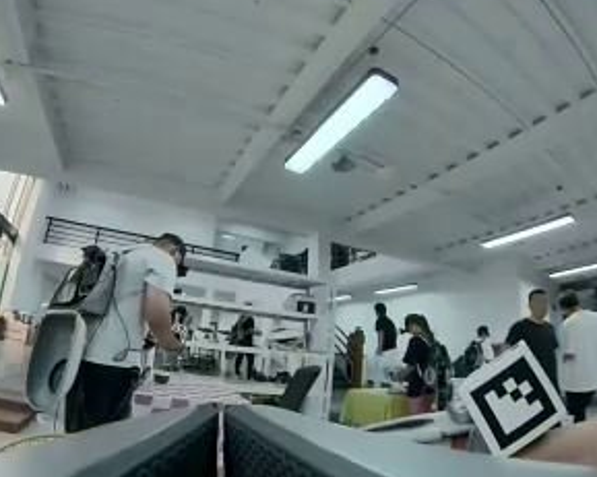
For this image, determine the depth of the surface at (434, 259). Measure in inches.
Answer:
Roughly 220.4 in from the viewpoint.
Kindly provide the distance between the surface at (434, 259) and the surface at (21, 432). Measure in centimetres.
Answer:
roughly 628.3 cm
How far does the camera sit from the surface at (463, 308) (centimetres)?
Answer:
About 558.9 cm from the camera.
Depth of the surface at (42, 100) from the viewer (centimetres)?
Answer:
Depth: 197.6 cm.
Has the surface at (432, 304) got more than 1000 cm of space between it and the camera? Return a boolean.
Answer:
False
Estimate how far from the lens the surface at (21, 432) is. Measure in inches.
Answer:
About 66.6 in from the camera.
